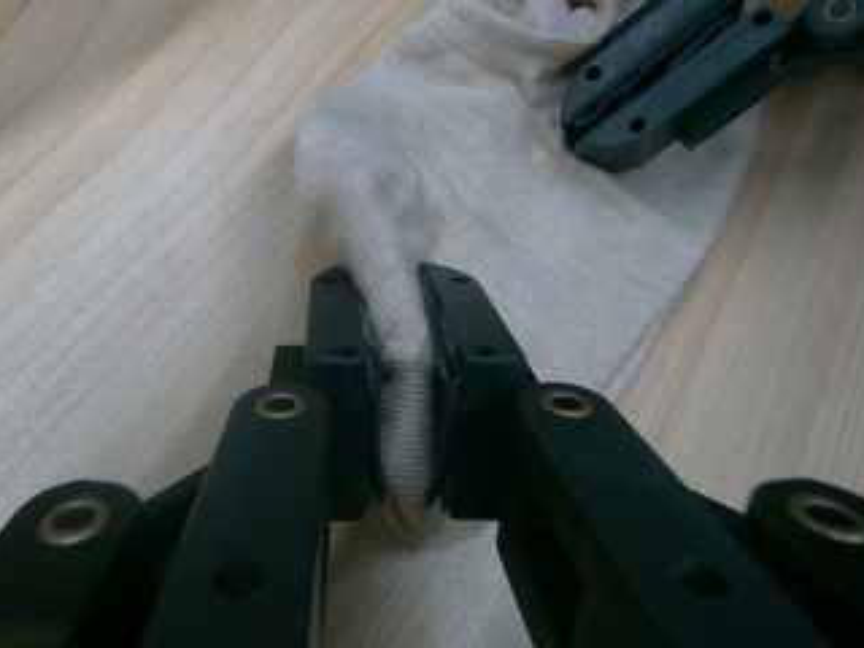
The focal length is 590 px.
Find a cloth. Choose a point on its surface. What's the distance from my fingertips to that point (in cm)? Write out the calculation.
Where the fingertips would meet: pixel (400, 334), depth ≈ 11.2 cm
Cloth: pixel (441, 176), depth ≈ 12.4 cm
Ahead = object depth − fingertip depth = 12.4 − 11.2 = 1.2 cm
Right of the fingertips ≈ 1.0 cm
Down from the fingertips ≈ -3.3 cm
Straight-line distance = √(ahead² + right² + down²) = √(1.2² + 1.0² + (-3.3)²) = 3.7 cm
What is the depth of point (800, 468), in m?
0.121
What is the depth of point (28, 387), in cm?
10.1
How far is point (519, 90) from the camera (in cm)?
13.7
